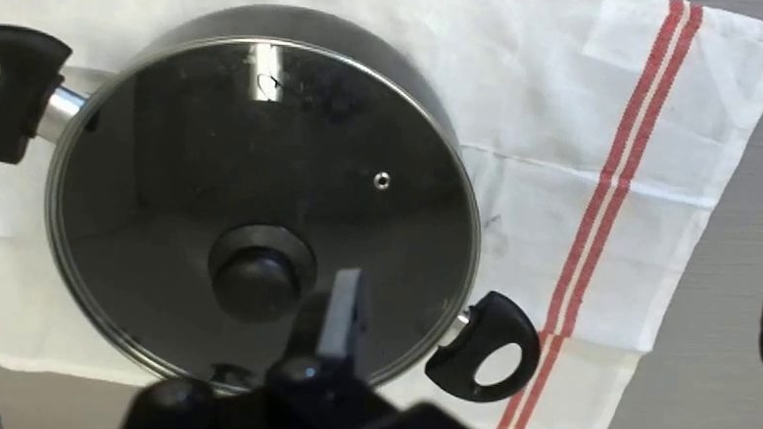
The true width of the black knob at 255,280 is 4.4cm.
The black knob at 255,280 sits 37.2cm from the camera.
